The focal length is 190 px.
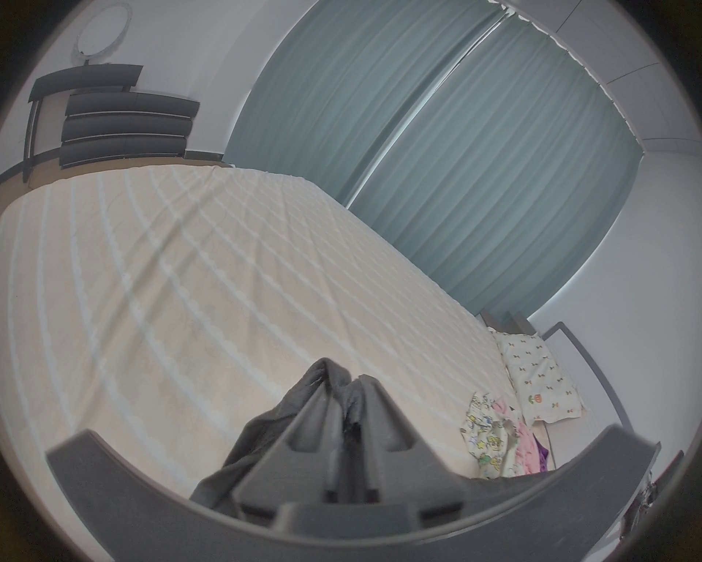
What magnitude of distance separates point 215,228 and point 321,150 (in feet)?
4.369

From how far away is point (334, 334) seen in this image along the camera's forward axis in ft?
1.185

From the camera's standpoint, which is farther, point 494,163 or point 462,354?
point 494,163

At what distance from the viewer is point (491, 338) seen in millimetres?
1029

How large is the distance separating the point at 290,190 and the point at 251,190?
24.4 cm

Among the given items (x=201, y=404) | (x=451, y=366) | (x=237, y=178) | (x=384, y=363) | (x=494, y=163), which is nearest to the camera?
(x=201, y=404)

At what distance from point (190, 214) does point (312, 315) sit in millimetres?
361

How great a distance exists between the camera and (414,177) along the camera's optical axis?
1.210m

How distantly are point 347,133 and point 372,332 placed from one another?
4.802ft

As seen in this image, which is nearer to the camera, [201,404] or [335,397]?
[335,397]

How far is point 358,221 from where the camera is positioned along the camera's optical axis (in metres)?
1.067

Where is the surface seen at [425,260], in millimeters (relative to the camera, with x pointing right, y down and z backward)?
(580, -157, -1413)

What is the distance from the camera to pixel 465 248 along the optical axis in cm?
127.5

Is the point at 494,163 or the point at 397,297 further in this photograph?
the point at 494,163

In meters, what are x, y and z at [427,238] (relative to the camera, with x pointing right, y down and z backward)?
(0.581, -0.318, -1.344)

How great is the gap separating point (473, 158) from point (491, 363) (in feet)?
4.198

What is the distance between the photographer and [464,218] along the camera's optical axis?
3.934 feet

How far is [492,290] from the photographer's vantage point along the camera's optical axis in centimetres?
132.0

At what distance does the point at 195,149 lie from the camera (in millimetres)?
1295

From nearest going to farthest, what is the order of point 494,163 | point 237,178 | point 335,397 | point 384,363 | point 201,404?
point 335,397
point 201,404
point 384,363
point 237,178
point 494,163

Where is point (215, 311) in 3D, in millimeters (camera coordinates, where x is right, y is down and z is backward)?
(-204, 46, -250)

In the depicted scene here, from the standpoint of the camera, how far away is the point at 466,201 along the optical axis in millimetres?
1153

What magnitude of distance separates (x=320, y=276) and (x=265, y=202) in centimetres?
34.9
